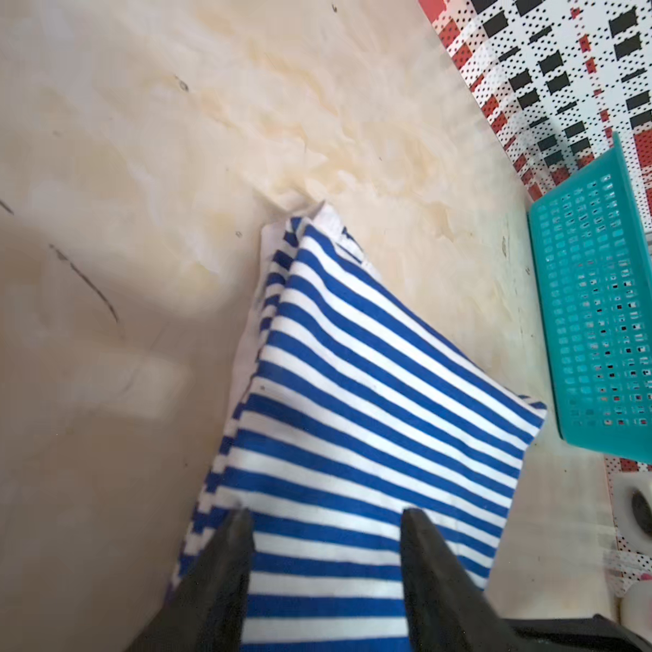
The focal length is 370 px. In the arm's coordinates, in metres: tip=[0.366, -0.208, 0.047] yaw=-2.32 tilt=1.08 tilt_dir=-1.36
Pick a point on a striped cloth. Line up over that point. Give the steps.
Striped cloth: pixel (370, 424)
Spot straight below the gripper: (267, 520)
Gap right in the picture ≈ 0.046 m
Gap up in the picture ≈ 0.028 m
Picture right, in the arm's axes = (cos(yaw), sin(yaw)) = (cos(-2.32), sin(-2.32)) = (-0.681, -0.732)
Picture up, in the arm's axes = (-sin(yaw), cos(yaw)) = (0.732, -0.681)
Move = gap right × picture right + gap up × picture up = 0.046 × (-0.681, -0.732) + 0.028 × (0.732, -0.681) = (-0.011, -0.053) m
Target = tip + move = (0.366, -0.208) + (-0.011, -0.053) = (0.355, -0.261) m
Distance to move = √((-0.011)² + (-0.053)²) = 0.054 m
Already lined up (within 0.02 m)? 0.054 ≥ 0.02, so no
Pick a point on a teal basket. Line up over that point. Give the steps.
Teal basket: pixel (609, 345)
Spot straight below the gripper: (267, 520)
Gap right in the picture ≈ 0.386 m
Gap up in the picture ≈ 0.118 m
Picture right, in the arm's axes = (cos(yaw), sin(yaw)) = (cos(-2.32), sin(-2.32)) = (-0.681, -0.732)
Picture up, in the arm's axes = (-sin(yaw), cos(yaw)) = (0.732, -0.681)
Move = gap right × picture right + gap up × picture up = 0.386 × (-0.681, -0.732) + 0.118 × (0.732, -0.681) = (-0.176, -0.363) m
Target = tip + move = (0.366, -0.208) + (-0.176, -0.363) = (0.190, -0.571) m
Distance to move = √((-0.176)² + (-0.363)²) = 0.403 m
Already lined up (within 0.02 m)? 0.403 ≥ 0.02, so no
